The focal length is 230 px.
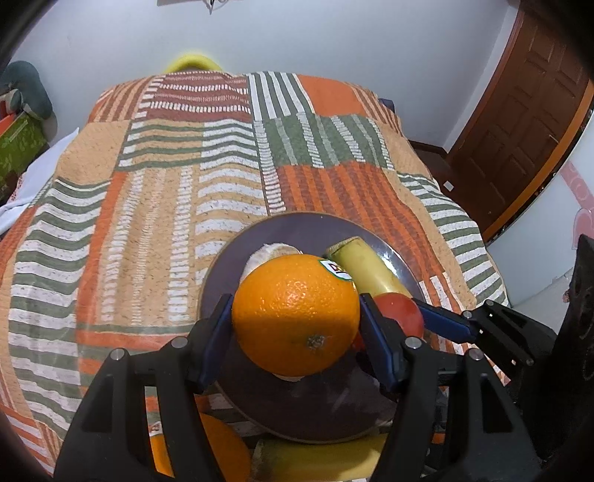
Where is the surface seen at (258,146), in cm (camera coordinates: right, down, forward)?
(-5.5, -12.9, 29.6)

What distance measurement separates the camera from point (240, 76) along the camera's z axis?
38.9cm

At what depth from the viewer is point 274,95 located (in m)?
0.368

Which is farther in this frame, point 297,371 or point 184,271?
point 184,271

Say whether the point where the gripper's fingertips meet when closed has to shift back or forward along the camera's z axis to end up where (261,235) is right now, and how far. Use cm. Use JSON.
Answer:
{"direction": "forward", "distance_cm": 5.6}

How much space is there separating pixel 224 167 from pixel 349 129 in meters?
0.212

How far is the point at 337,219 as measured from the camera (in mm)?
220

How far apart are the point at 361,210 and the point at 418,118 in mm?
1712

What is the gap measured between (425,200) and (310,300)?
29.6 cm

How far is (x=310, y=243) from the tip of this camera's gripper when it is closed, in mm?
79

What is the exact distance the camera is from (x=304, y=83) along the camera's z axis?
390 millimetres

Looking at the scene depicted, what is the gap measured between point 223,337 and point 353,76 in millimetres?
1439

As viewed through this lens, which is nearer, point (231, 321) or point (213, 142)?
point (231, 321)

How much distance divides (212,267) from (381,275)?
12.9cm

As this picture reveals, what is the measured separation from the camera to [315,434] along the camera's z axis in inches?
4.31

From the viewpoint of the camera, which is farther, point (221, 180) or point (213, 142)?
point (213, 142)

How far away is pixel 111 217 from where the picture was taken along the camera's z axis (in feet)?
0.573

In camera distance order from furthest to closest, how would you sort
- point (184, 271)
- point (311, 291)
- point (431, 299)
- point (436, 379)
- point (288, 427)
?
point (431, 299), point (184, 271), point (288, 427), point (311, 291), point (436, 379)

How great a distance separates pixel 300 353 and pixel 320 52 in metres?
1.320

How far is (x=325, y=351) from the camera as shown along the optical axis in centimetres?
9.0

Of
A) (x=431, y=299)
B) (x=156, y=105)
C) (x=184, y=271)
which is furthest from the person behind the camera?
(x=156, y=105)

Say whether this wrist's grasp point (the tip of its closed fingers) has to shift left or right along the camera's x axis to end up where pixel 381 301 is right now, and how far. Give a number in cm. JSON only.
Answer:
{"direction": "right", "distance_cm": 5.1}

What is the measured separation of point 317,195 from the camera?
0.259m

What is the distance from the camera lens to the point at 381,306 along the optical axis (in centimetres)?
12.6

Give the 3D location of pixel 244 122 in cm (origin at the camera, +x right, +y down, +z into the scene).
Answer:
(-8.3, -18.3, 31.8)

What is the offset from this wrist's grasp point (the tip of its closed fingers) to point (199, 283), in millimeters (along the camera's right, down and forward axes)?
(-78, 0, 36)

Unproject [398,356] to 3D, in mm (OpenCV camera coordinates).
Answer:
(36, 41, 67)
